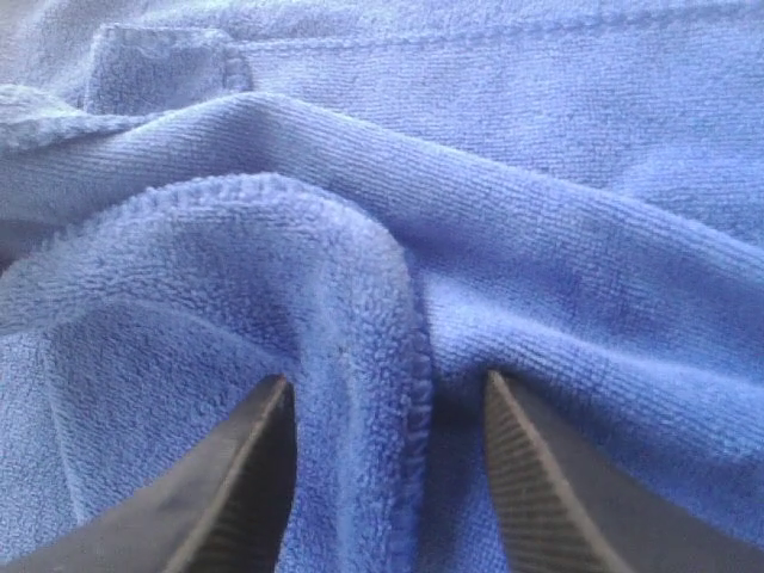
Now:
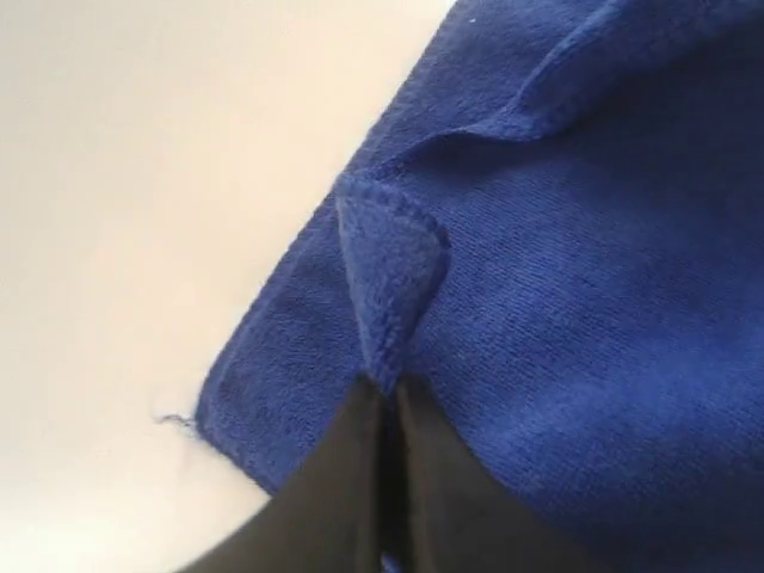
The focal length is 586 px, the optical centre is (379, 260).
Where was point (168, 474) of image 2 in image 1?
out of view
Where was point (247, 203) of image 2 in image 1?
out of view
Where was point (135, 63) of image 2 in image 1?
out of view
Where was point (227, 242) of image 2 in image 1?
out of view
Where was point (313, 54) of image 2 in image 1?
out of view
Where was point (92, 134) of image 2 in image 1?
out of view
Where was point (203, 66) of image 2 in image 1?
out of view
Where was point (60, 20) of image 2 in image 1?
out of view
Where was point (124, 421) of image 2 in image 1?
out of view
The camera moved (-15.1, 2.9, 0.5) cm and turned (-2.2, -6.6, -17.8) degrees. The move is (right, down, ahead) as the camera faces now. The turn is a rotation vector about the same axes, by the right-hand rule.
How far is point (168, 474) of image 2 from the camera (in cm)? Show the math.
Match in image 1: out of view, so can't triangulate
Depth by eye ≈ 18.6 cm
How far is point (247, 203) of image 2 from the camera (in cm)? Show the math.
Match in image 1: out of view, so can't triangulate
Depth by eye ≈ 20.7 cm
